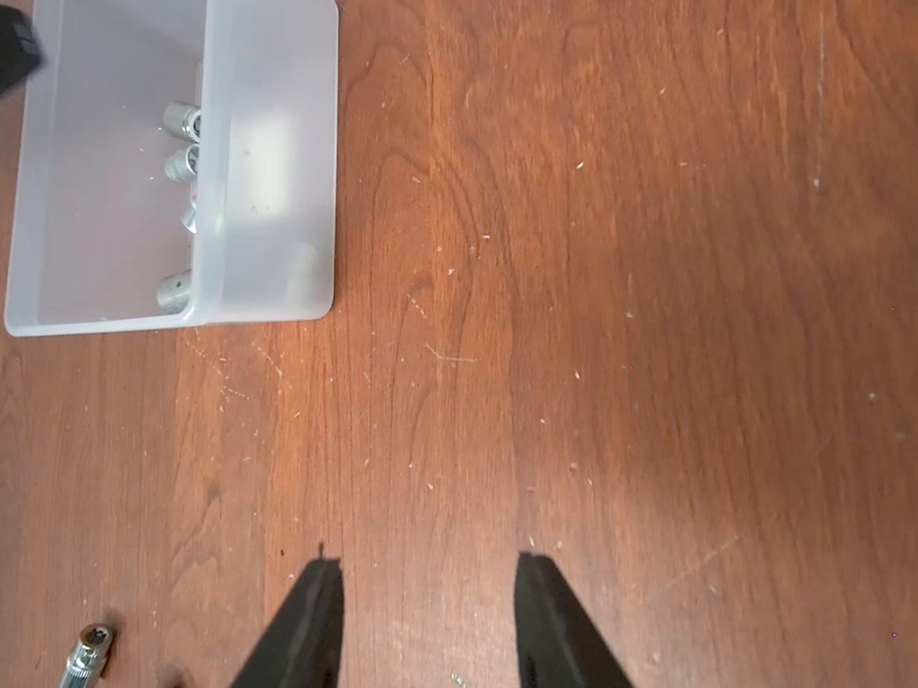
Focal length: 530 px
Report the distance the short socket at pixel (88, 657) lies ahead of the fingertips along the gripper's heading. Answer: 8.7 centimeters
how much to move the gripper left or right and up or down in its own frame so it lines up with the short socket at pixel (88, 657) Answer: left 16.4 centimeters, down 16.8 centimeters
